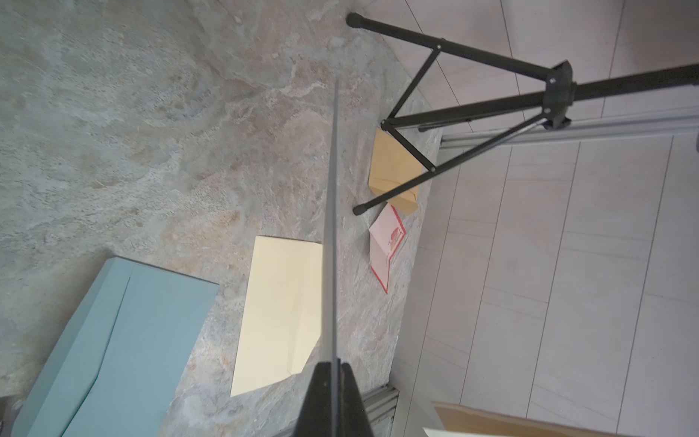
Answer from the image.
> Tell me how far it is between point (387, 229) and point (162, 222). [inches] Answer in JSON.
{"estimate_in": 17}
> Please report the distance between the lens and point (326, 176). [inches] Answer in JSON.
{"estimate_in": 17}
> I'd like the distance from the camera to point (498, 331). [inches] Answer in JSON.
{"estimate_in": 25}
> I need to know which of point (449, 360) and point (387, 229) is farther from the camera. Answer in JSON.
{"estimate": "point (449, 360)"}
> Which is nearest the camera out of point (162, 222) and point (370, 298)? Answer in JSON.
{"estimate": "point (162, 222)"}
